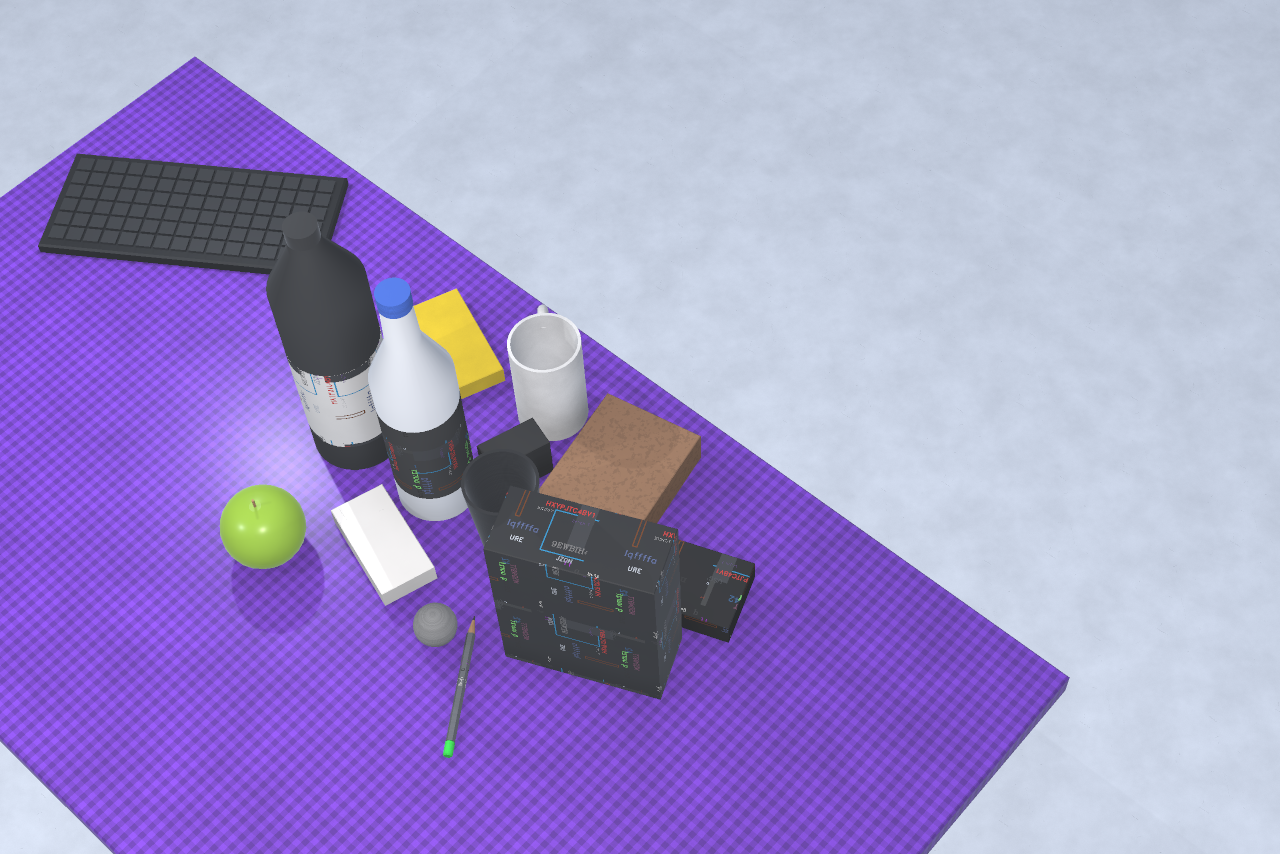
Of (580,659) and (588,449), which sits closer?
(580,659)

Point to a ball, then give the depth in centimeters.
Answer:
[435, 624], 166.1 centimeters

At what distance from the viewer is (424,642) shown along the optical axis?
1.670m

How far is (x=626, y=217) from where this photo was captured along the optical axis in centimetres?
274.9

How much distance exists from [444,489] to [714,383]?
2.977 feet

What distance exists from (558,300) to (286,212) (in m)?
0.751

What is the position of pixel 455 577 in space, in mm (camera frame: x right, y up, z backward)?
(-170, -139, -1730)

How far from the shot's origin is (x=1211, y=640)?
233.2 centimetres

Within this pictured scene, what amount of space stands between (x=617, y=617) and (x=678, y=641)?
13.8cm

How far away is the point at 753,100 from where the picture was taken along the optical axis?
2.870 m

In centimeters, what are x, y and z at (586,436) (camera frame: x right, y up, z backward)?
(-5.0, -0.9, -176.5)

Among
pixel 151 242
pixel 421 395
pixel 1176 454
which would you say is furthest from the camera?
pixel 1176 454

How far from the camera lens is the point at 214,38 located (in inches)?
117.57

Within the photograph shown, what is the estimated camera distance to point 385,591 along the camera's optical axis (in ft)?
5.571

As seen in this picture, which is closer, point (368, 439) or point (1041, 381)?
point (368, 439)

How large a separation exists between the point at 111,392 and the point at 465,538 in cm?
40.2

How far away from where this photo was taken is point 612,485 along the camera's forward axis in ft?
5.687

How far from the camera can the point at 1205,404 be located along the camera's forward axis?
252.9 cm
